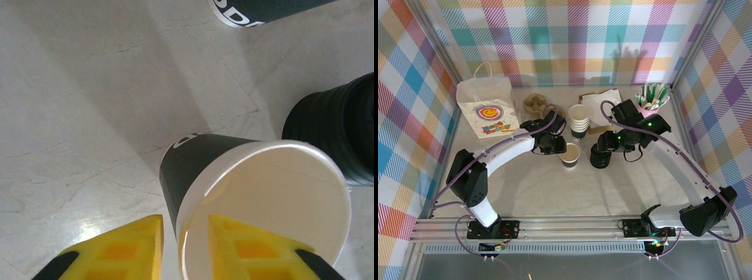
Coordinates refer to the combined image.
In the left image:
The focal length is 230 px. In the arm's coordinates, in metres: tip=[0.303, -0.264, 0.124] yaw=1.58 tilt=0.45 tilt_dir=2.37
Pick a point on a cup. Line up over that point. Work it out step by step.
Cup: at (263, 193)
Spot straight below the gripper: (185, 227)
Offset right in the image ≈ 0.068 m
Offset up in the image ≈ -0.009 m (measured parallel to the ground, though from here the point appears above the landing spot)
Image right, in the arm's axes = (cos(yaw), sin(yaw)) = (cos(1.58), sin(1.58)) = (-0.009, 1.000)
Image up, in the arm's axes = (-sin(yaw), cos(yaw)) = (-1.000, -0.009)
Move = offset right × image right + offset up × image up = 0.068 × (-0.009, 1.000) + (-0.009) × (-1.000, -0.009) = (0.008, 0.068) m
Goal = tip + move = (0.303, -0.264) + (0.008, 0.068) = (0.311, -0.196) m
Length of the move = √(0.008² + 0.068²) = 0.068 m
Lined up already (within 0.02 m)? 0.068 ≥ 0.02, so no
